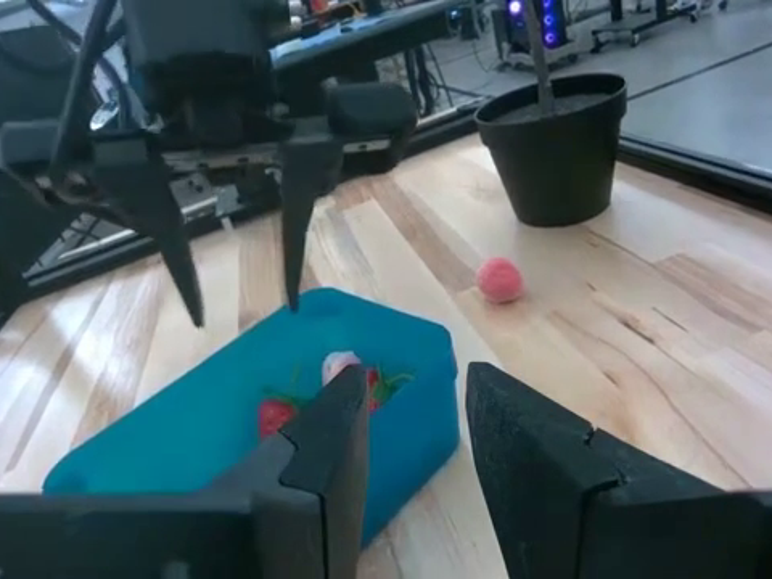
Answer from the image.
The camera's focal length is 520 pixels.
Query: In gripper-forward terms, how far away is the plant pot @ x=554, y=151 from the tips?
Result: around 31.8 cm
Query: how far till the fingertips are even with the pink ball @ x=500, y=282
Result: around 25.7 cm
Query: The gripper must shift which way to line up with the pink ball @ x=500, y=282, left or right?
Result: right
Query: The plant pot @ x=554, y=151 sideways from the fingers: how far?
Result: right: 13.2 cm
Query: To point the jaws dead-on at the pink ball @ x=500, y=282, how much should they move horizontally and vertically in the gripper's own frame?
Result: right: 8.4 cm, then down: 6.9 cm
